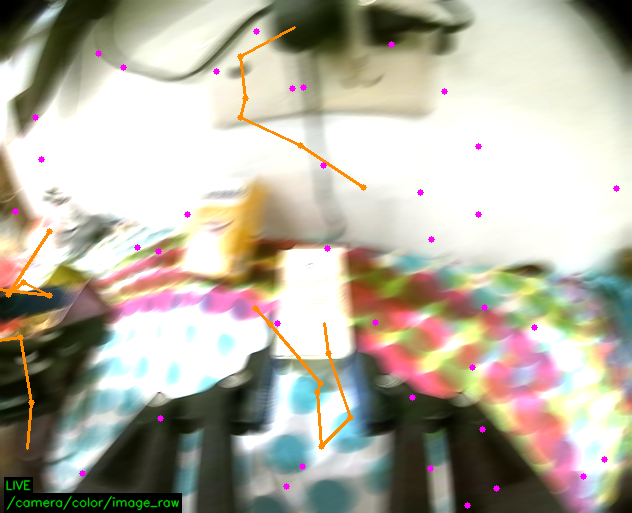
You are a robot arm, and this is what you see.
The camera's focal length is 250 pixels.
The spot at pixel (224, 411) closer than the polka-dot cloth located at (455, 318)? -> Yes
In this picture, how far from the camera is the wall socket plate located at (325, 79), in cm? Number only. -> 12.9
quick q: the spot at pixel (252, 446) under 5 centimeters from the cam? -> No
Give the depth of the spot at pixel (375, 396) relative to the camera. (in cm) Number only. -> 6.9
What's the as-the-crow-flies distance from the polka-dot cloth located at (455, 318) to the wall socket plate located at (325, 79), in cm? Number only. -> 17.9
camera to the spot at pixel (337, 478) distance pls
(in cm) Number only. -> 8.8
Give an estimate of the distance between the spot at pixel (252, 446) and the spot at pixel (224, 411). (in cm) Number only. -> 7.6
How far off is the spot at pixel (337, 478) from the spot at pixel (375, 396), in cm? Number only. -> 7.0
